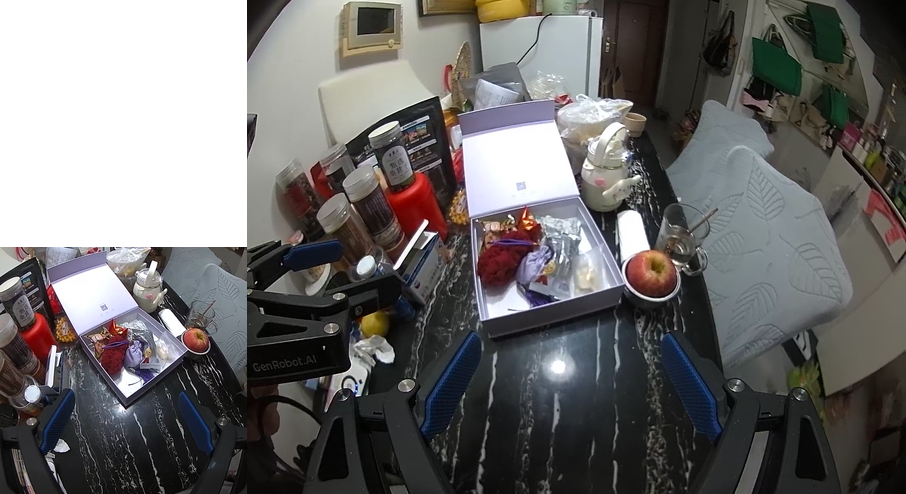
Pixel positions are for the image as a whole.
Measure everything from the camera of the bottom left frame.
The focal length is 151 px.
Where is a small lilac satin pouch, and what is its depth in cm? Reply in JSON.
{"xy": [135, 354], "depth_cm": 39.2}
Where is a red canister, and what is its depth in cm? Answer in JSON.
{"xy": [38, 335], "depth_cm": 31.3}
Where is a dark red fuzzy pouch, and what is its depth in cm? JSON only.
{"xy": [113, 356], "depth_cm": 37.3}
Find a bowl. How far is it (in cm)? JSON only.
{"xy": [197, 354], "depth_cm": 39.7}
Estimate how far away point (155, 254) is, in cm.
211.9
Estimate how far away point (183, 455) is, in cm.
28.2
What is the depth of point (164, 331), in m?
0.450
